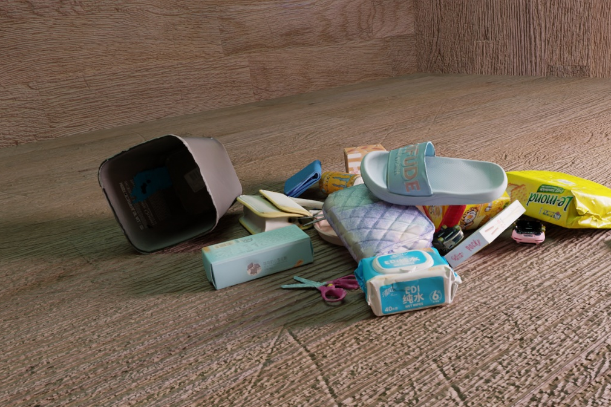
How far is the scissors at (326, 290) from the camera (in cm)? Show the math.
Edge pixels: (280, 288), (359, 286)
Actual size across the line of sight ~ 12.2 cm
Size in the image = sqrt((359 - 280)**2 + (288 - 286)**2) = 79 px
Focal length ~ 560 px
Distance from the camera = focal length * actual size / size in the image = 560 * 12.2 / 79 = 86.5 cm
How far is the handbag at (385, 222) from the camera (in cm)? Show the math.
Edge pixels: (328, 222), (432, 223)
Actual size across the line of sight ~ 17.5 cm
Size in the image = sqrt((432 - 328)**2 + (223 - 222)**2) = 104 px
Distance from the camera = focal length * actual size / size in the image = 560 * 17.5 / 104 = 94.2 cm
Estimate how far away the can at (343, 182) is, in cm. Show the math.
Edge pixels: (319, 187), (359, 174)
Actual size across the line of sight ~ 9.5 cm
Size in the image = sqrt((359 - 319)**2 + (187 - 174)**2) = 42 px
Distance from the camera = focal length * actual size / size in the image = 560 * 9.5 / 42 = 126.7 cm
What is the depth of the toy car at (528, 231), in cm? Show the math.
Edge pixels: (511, 236), (545, 236)
Actual size across the line of sight ~ 5.8 cm
Size in the image = 545 - 511 = 34 px
Distance from the camera = focal length * actual size / size in the image = 560 * 5.8 / 34 = 95.5 cm
